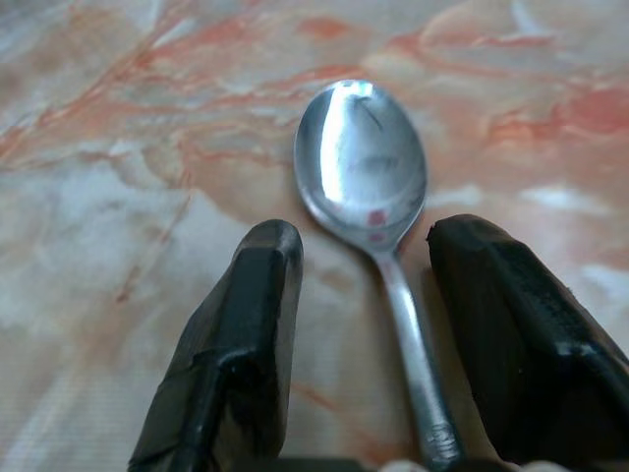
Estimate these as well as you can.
Question: which is nearer, the point at (88, 428) or the point at (433, 196)
Reply in plain English.
Answer: The closer one is the point at (88, 428).

Question: Based on this photo, what's the distance between the point at (14, 339) and the polished silver metal spoon near (366, 168)? (in mm) Reply in plain English.
Answer: approx 121 mm

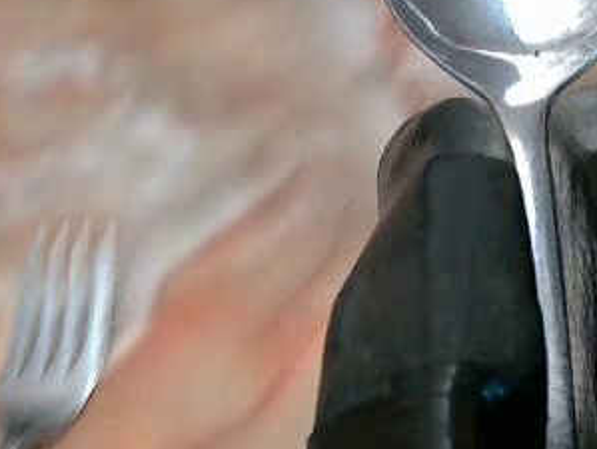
Question: which is nearer, the point at (588, 118) or the point at (336, 242)
Reply in plain English.
Answer: The closer one is the point at (588, 118).

Question: Based on this photo, what's the distance between the point at (344, 312) and the point at (258, 434)? (in mm) Reply in plain English.
Answer: approx 142 mm

